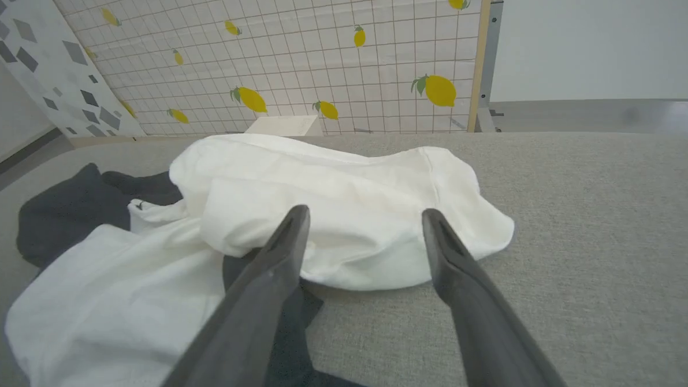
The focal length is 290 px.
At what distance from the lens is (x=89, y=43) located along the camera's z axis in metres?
0.948

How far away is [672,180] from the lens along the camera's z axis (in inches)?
8.42

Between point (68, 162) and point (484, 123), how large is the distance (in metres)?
0.972

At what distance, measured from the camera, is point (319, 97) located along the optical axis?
87.7 centimetres

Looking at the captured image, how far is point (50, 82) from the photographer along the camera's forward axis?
111.7 centimetres

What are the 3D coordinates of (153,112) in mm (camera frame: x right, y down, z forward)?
(-740, -315, 1103)

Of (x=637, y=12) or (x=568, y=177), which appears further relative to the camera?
(x=637, y=12)

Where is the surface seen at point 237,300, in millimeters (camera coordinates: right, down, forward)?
(-27, 27, 74)

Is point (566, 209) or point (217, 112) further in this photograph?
point (217, 112)

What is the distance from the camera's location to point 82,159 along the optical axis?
0.466 meters

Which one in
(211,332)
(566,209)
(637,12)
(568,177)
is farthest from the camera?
(637,12)

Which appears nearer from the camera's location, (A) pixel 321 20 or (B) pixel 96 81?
(A) pixel 321 20

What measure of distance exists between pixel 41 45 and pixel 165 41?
568mm

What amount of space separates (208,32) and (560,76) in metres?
1.054

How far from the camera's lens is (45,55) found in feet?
3.349

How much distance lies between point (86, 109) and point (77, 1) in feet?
1.572

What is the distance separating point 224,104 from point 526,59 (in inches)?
38.46

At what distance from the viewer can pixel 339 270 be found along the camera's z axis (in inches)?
6.83

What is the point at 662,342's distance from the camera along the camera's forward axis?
13.3 cm

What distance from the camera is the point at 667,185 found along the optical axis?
0.211 metres

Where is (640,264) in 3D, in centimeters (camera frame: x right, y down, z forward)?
(18.6, 4.5, 16.6)

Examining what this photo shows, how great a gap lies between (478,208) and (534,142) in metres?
0.152

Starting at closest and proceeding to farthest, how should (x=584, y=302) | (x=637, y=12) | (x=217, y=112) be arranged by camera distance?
(x=584, y=302) < (x=637, y=12) < (x=217, y=112)
